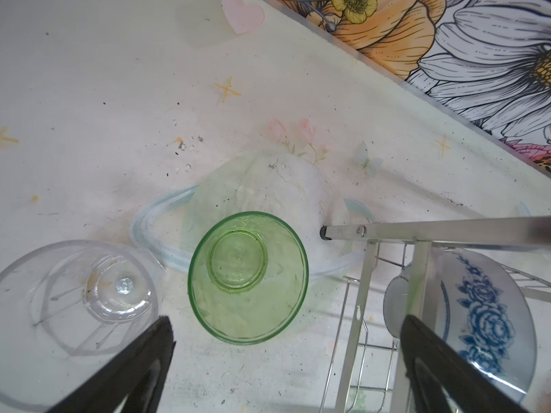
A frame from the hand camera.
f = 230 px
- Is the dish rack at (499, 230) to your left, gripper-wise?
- No.
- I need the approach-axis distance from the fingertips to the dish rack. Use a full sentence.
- The fingertips would draw level with the dish rack after a forward move of 0.029 m.
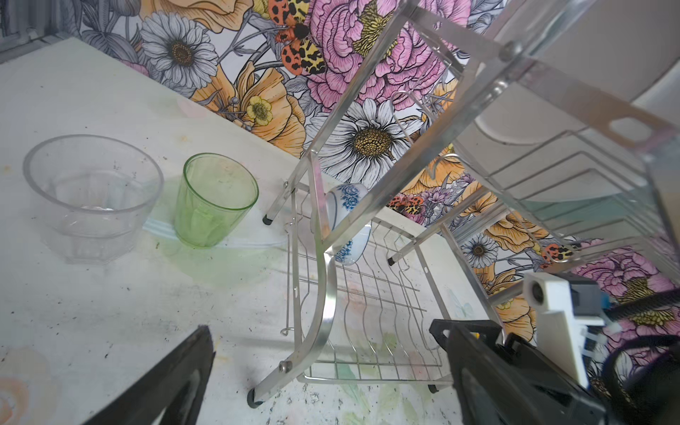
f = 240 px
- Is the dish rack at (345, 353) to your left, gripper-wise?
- No.
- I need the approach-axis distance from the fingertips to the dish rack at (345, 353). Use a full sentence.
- The fingertips would draw level with the dish rack at (345, 353) after a forward move of 0.154 m.
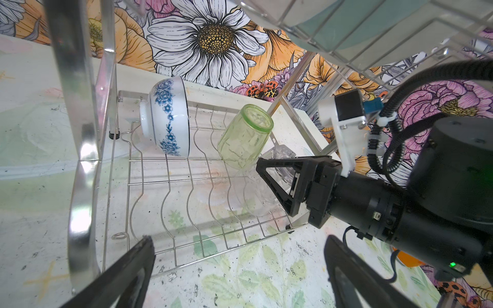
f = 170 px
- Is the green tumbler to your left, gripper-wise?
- No.
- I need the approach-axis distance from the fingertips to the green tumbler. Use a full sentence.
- The fingertips would draw level with the green tumbler after a forward move of 0.200 m.
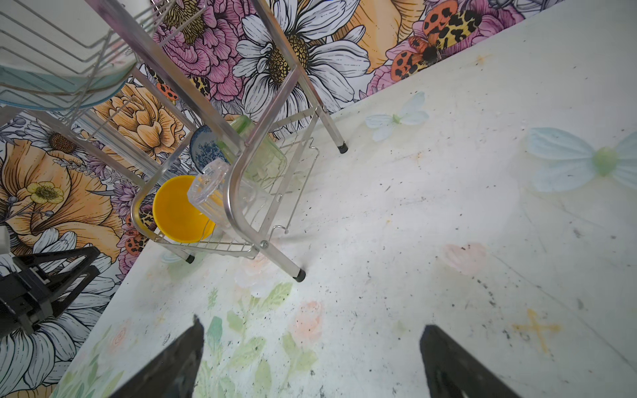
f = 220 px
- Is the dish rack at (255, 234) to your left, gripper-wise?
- Yes.
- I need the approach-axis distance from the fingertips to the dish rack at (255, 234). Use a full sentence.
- The fingertips would draw level with the dish rack at (255, 234) after a forward move of 0.142 m.
